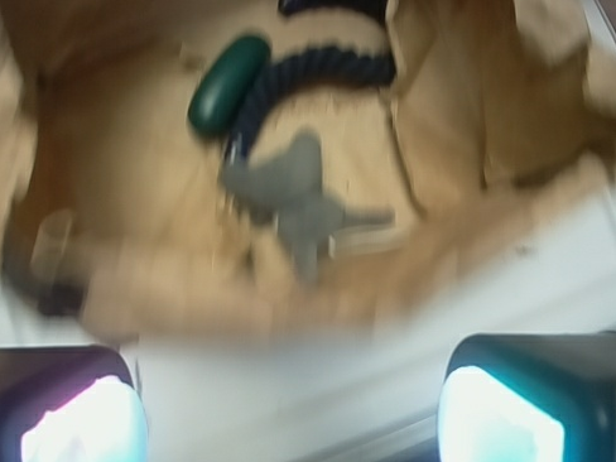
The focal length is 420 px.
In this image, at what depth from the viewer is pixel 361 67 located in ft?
0.76

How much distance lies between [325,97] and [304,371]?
0.16 metres

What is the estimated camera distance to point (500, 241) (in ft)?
0.38

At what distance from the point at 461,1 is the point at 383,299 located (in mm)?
214

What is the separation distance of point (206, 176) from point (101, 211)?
6.3 centimetres

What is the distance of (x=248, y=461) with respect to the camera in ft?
0.76

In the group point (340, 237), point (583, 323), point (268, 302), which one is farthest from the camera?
point (583, 323)

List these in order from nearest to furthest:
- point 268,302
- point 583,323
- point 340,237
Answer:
point 268,302, point 340,237, point 583,323

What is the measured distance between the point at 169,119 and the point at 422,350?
0.20 metres

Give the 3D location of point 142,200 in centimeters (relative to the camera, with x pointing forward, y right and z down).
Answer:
(23.1, -9.4, -1.8)

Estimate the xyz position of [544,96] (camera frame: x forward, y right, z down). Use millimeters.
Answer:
(176, 100, -57)

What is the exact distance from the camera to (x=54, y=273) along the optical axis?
0.12m

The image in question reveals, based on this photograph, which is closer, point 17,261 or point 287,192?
point 17,261

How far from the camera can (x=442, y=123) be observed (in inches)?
10.04

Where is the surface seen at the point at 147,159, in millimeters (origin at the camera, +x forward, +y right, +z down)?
(233, -92, -41)

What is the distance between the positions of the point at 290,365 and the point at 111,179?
5.84 inches

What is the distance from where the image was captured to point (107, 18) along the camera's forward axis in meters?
0.22

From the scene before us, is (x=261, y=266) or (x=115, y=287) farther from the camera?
(x=261, y=266)

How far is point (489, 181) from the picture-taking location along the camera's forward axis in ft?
0.77

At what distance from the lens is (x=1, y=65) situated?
138 millimetres

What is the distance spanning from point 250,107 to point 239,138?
0.02m

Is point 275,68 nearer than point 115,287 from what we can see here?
No

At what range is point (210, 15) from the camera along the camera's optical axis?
24.5 centimetres
